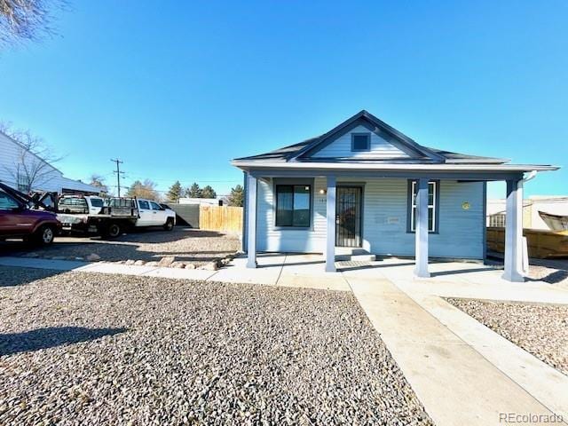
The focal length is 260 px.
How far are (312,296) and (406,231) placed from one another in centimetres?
560

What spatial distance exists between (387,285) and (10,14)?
11.4 meters

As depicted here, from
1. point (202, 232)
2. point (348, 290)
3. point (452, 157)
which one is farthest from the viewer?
point (202, 232)

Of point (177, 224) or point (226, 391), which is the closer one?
point (226, 391)

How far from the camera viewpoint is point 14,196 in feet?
27.2

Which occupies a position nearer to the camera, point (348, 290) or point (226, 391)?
point (226, 391)

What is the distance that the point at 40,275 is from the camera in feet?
18.8

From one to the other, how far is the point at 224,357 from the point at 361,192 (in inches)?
303

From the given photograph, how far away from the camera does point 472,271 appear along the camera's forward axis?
7523 mm

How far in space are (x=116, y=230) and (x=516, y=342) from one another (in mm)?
13990

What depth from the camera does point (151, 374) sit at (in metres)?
2.46

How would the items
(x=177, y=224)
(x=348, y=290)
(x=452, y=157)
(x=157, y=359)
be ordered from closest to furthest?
(x=157, y=359)
(x=348, y=290)
(x=452, y=157)
(x=177, y=224)

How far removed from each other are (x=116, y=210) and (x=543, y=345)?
1423 centimetres

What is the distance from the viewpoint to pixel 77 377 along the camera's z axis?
237cm

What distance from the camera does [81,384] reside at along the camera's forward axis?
2275mm

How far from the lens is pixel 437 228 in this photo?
8992 millimetres

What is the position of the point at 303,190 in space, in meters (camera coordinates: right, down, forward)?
(0.72, -0.81, 9.42)

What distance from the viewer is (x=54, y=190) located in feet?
68.3

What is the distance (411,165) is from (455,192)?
361 centimetres

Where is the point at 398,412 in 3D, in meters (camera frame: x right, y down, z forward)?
(0.92, 1.60, 2.11)

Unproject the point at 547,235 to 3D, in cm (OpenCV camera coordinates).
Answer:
(1016, 87, 1011)

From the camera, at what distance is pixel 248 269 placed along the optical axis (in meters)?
7.01

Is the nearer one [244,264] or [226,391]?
[226,391]
